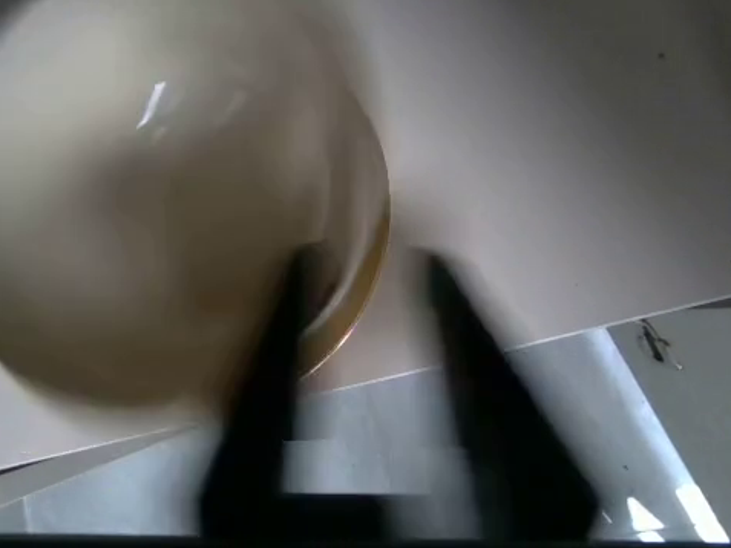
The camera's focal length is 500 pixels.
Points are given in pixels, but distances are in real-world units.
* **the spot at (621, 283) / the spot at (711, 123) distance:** 63 mm
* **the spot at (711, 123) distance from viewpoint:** 181 mm
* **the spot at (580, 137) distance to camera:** 188 mm
